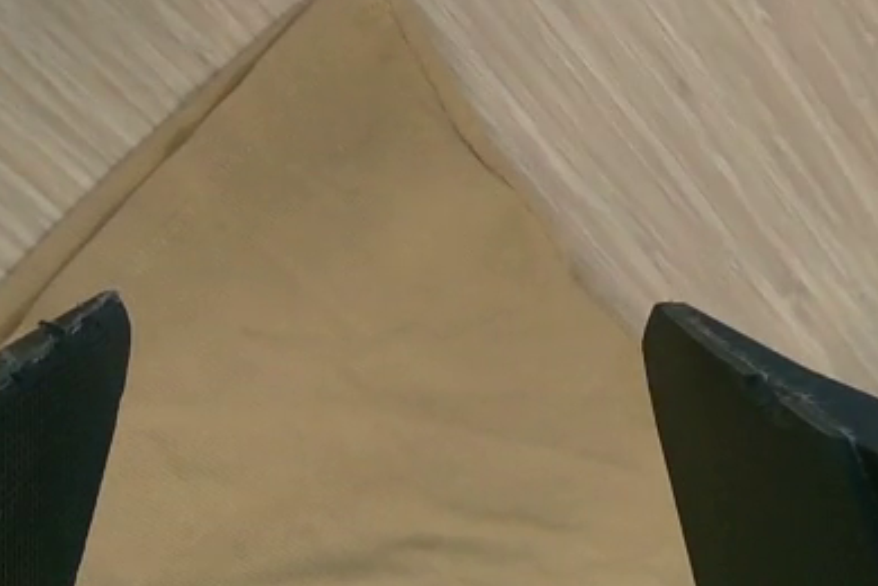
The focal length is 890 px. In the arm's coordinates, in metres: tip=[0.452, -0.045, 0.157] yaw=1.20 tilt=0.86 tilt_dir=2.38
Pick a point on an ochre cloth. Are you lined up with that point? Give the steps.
Ochre cloth: pixel (383, 528)
Where the gripper would land if lowered vertically: (222, 236)
Gap right in the image ≈ 0.054 m
Gap up in the image ≈ -0.107 m
Image right, in the arm's axes = (cos(yaw), sin(yaw)) = (cos(1.20), sin(1.20)) = (0.362, 0.932)
Image up, in the arm's axes = (-sin(yaw), cos(yaw)) = (-0.932, 0.362)
Move = gap right × image right + gap up × image up = 0.054 × (0.362, 0.932) + (-0.107) × (-0.932, 0.362) = (0.119, 0.012) m
Goal = tip + move = (0.452, -0.045) + (0.119, 0.012) = (0.571, -0.033) m
Distance to move = √(0.119² + 0.012²) = 0.120 m
Lined up (within 0.02 m)? 0.120 ≥ 0.02, so no
